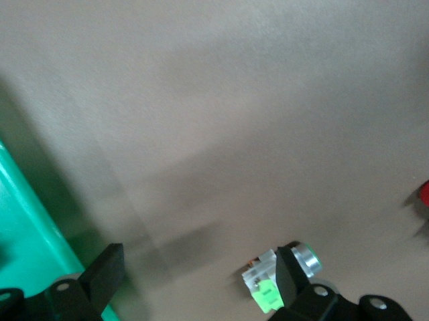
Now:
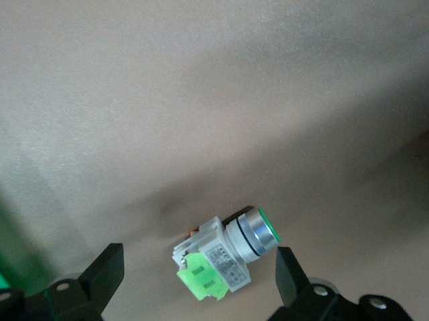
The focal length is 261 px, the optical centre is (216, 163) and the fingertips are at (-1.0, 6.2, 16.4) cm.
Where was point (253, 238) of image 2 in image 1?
[304, 265]
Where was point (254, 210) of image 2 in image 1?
[302, 245]
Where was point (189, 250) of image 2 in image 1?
[259, 277]
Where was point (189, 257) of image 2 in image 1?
[262, 283]
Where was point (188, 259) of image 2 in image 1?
[261, 284]
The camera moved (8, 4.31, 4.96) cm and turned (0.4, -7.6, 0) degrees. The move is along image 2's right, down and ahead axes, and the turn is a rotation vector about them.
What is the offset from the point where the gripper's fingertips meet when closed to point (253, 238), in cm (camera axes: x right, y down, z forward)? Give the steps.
Same point in image 1: (304, 265)
Lens distortion: small
With the camera's turn undone = (304, 265) rotated by (-0.4, 7.6, 0) degrees = (345, 273)
Parallax in x = 345 - 253 = 92 px
Pixels from centre = 345 - 216 = 129 px
Depth = (focal length × move right - pixels from centre × move ahead) / parallax = (261 × 8 - 129 × 4.96) / 92 = (2088 - 639.84) / 92 = 1448.16 / 92 = 15.7 cm
Right of the camera = (x - centre x) × depth / focal length = (253 - 216) × 15.7 / 261 = 2.2 cm
Down from the camera = (y - centre y) × depth / focal length = (238 - 163) × 15.7 / 261 = 4.5 cm
Offset = (right, down, depth) - fingertips = (2.2, 4.5, 15.7) - (-1.0, 6.2, 16.4) = (3.2, -1.7, -0.7) cm
Between the fingers? maybe
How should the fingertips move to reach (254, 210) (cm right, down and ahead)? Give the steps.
Same point in image 1: (302, 245)
Lens distortion: small
With the camera's turn undone = (302, 245) rotated by (-0.4, 7.6, 0) degrees = (343, 252)
Parallax in x = 343 - 254 = 89 px
Pixels from centre = 343 - 216 = 127 px
Depth = (focal length × move right - pixels from centre × move ahead) / parallax = (261 × 8 - 127 × 4.96) / 89 = (2088 - 629.92) / 89 = 1458.08 / 89 = 16.4 cm
Right of the camera = (x - centre x) × depth / focal length = (254 - 216) × 16.4 / 261 = 2.4 cm
Down from the camera = (y - centre y) × depth / focal length = (210 - 163) × 16.4 / 261 = 3.0 cm
Offset = (right, down, depth) - fingertips = (2.4, 3.0, 16.4) - (-1.0, 6.2, 16.4) = (3.4, -3.2, 0.0) cm
Between the fingers? no
